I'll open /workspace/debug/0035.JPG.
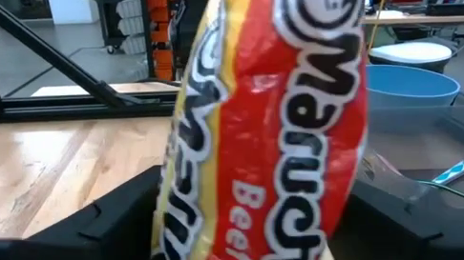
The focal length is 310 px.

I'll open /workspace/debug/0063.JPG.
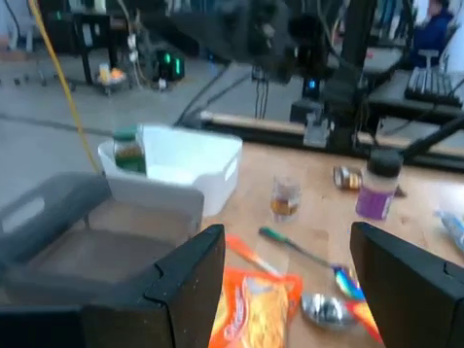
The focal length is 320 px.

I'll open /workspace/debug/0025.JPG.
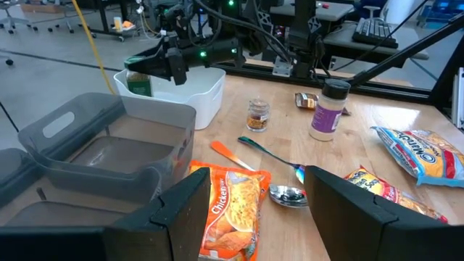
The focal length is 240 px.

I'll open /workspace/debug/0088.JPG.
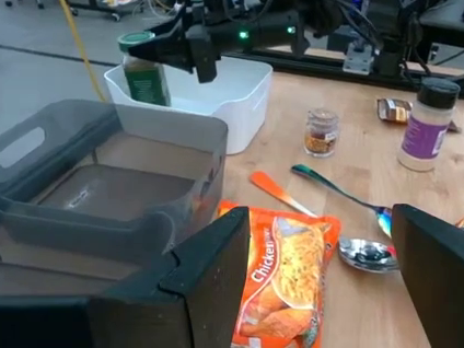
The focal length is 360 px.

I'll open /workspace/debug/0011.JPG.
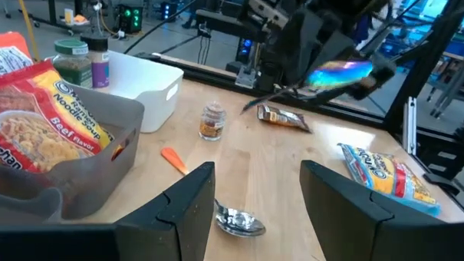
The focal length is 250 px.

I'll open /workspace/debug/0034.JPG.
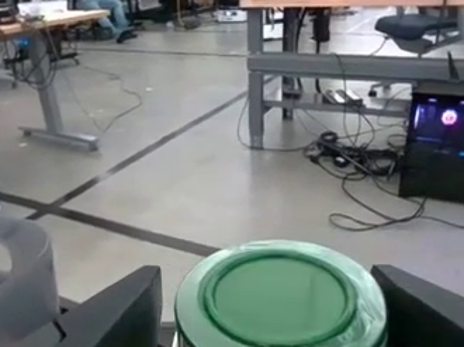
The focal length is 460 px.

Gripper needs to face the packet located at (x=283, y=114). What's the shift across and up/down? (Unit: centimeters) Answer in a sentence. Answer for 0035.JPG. Jog 0.5 cm to the right and 3.6 cm up.
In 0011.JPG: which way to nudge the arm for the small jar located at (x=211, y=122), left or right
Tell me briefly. Should be left.
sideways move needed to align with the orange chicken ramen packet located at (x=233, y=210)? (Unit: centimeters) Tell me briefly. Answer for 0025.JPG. About 1.1 cm to the left, I think.
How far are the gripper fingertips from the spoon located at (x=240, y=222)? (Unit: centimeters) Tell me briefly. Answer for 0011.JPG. Roughly 18.3 cm.
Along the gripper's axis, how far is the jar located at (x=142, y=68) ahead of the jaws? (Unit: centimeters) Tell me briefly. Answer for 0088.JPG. 34.7 cm from the fingertips.
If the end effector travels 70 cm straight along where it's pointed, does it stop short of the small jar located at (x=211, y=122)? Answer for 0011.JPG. no
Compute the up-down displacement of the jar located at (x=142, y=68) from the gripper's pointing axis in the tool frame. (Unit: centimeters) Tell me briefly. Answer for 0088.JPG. Around 0.7 cm up, I think.
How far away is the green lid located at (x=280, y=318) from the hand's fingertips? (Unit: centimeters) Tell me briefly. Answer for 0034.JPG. roughly 2.3 cm
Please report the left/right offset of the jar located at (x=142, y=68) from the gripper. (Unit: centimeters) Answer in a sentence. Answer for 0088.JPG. I'd say 18.7 cm to the left.
